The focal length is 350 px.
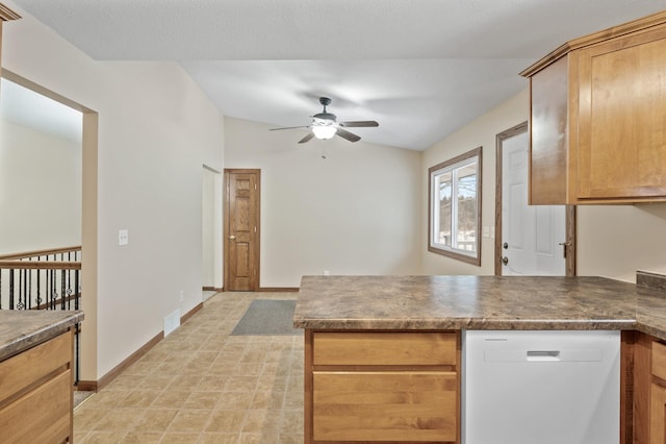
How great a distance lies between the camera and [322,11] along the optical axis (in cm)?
175

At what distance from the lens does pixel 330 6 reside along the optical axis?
5.61 ft

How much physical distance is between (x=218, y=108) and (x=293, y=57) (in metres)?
3.67

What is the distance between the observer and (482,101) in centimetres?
348

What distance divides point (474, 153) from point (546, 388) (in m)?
3.18

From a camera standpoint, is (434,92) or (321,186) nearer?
(434,92)

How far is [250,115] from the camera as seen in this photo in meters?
5.55

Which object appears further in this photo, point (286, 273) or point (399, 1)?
point (286, 273)

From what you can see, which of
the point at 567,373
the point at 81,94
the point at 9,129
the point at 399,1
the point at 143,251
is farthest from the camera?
the point at 9,129

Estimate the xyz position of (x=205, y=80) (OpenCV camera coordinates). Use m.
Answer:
(-1.59, -1.76, 4.39)

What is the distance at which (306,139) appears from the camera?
180 inches

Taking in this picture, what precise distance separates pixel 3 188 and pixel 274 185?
3.51 metres

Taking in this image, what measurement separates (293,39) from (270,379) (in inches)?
95.1

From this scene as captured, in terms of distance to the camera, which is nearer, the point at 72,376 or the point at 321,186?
the point at 72,376

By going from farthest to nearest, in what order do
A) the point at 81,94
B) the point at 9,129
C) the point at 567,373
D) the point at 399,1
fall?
the point at 9,129, the point at 81,94, the point at 399,1, the point at 567,373

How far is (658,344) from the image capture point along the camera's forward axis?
1.25m

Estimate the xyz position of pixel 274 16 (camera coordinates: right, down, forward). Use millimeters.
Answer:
(-300, -1049, 1795)

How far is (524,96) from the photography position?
303cm

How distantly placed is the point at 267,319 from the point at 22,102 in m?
3.57

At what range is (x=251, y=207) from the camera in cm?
589

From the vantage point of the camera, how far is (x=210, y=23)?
1.86 metres

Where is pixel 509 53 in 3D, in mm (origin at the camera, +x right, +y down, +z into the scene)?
(1080, -1029, 2154)

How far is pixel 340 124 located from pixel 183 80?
1979 millimetres
